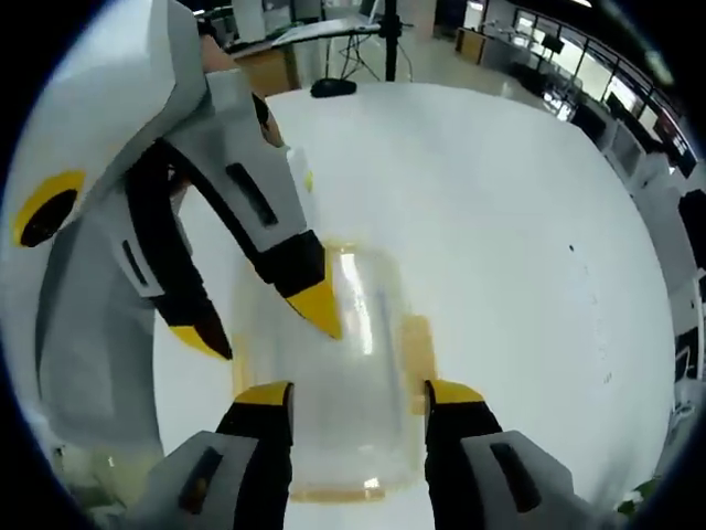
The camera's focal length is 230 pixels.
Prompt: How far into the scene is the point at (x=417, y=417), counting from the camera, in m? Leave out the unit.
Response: 0.172

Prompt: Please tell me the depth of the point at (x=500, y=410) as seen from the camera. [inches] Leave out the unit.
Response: 6.6

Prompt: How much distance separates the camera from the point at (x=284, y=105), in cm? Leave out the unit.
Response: 39.2

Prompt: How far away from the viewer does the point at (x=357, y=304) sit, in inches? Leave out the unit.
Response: 8.6

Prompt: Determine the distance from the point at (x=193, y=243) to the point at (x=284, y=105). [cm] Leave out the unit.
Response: 35.1

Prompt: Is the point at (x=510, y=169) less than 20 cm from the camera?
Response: No.

